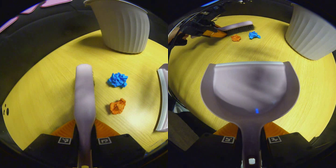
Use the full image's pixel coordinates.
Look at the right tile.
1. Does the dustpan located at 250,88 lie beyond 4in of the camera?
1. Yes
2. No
1.
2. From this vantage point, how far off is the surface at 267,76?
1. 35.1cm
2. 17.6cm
2.
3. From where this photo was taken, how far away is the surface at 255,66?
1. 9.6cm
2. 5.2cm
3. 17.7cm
3.
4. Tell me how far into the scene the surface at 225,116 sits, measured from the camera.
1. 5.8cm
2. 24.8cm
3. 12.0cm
3.
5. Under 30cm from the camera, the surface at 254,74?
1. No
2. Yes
2.
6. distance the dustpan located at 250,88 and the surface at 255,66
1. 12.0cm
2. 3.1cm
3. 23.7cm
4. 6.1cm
4.
